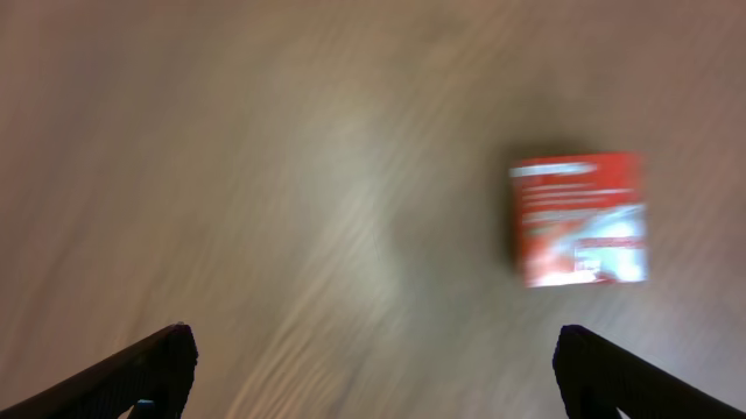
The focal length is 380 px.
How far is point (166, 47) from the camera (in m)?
0.320
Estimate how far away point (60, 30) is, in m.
0.335
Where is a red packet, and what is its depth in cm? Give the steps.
Pixel: (581, 210)
Edges: (575, 157), (583, 282)
Apparent size = sqrt((583 - 575)**2 + (282 - 157)**2) = 125 px
Physical size ~ 8.4 cm
Distance = focal length * physical size / apparent size = 380 * 8.4 / 125 = 25.5 cm
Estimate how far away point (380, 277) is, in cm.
30.2
